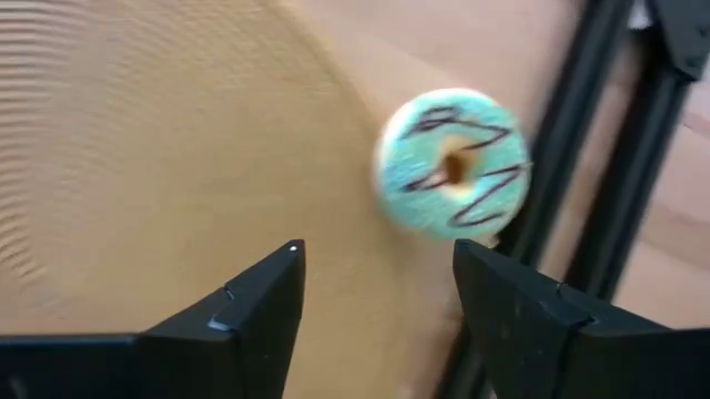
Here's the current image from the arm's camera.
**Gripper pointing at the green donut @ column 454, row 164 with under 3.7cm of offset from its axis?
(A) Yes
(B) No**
(B) No

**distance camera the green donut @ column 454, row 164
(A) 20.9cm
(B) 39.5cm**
(A) 20.9cm

